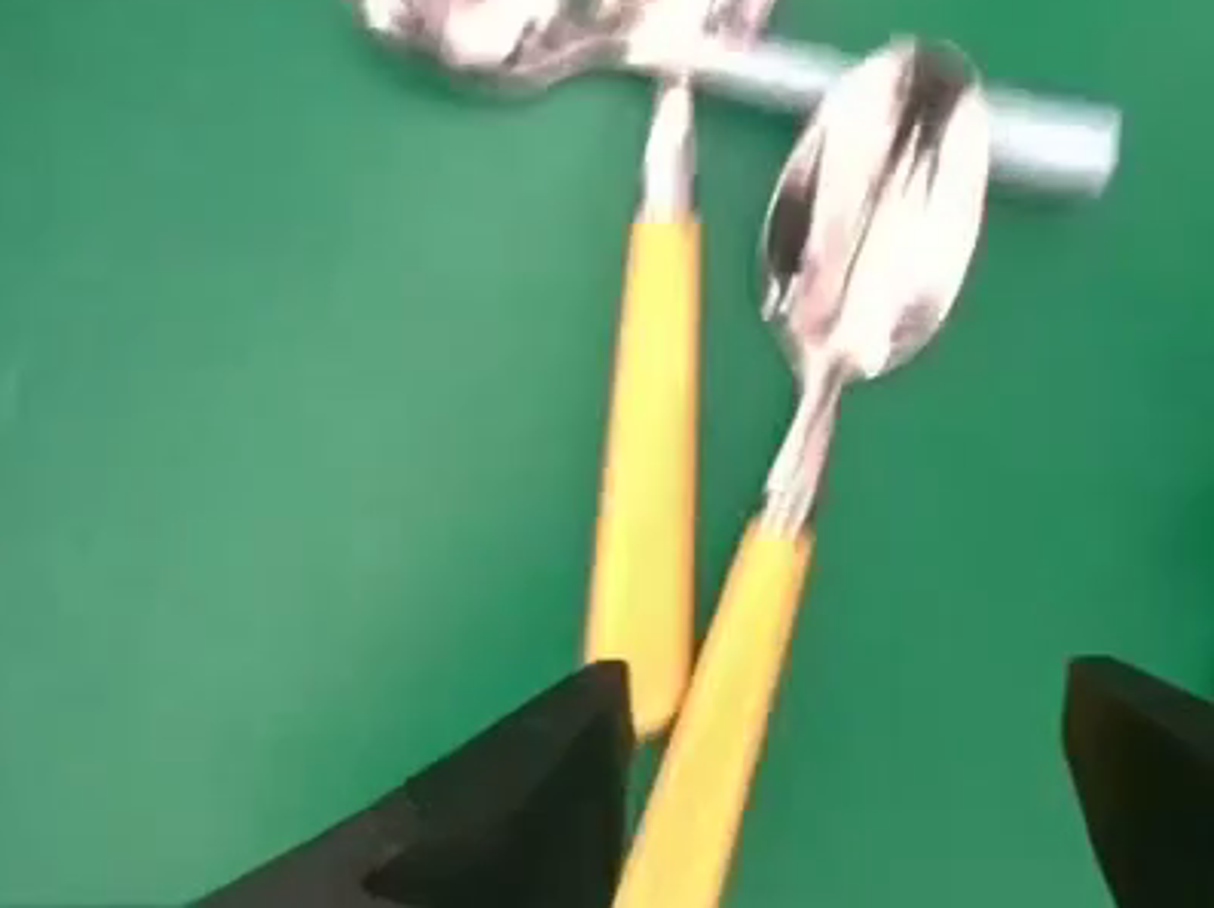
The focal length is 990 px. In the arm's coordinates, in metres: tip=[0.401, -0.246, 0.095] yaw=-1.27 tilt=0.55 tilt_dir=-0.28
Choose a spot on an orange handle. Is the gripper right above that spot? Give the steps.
Orange handle: at (671, 878)
Spot straight below the gripper: (671, 683)
Offset right in the picture ≈ -0.001 m
Offset up in the picture ≈ -0.035 m
Picture right, in the arm's axes = (cos(yaw), sin(yaw)) = (cos(-1.27), sin(-1.27)) = (0.296, -0.955)
Picture up, in the arm's axes = (-sin(yaw), cos(yaw)) = (0.955, 0.296)
Move = offset right · picture right + offset up · picture up = -0.001 · (0.296, -0.955) + (-0.035) · (0.955, 0.296) = (-0.034, -0.009) m
Target = tip + move = (0.401, -0.246) + (-0.034, -0.009) = (0.367, -0.255) m
Distance to move = √((-0.034)² + (-0.009)²) = 0.035 m
Lined up (within 0.02 m)? 0.035 ≥ 0.02, so no
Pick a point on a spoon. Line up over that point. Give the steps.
Spoon: at (882, 181)
Spot straight below the gripper: (671, 683)
Offset right in the picture ≈ 0.037 m
Offset up in the picture ≈ 0.096 m
Picture right, in the arm's axes = (cos(yaw), sin(yaw)) = (cos(-1.27), sin(-1.27)) = (0.296, -0.955)
Picture up, in the arm's axes = (-sin(yaw), cos(yaw)) = (0.955, 0.296)
Move = offset right · picture right + offset up · picture up = 0.037 · (0.296, -0.955) + 0.096 · (0.955, 0.296) = (0.103, -0.007) m
Target = tip + move = (0.401, -0.246) + (0.103, -0.007) = (0.504, -0.253) m
Distance to move = √(0.103² + (-0.007)²) = 0.103 m
Lined up to begin with (within 0.02 m)? 0.103 ≥ 0.02, so no
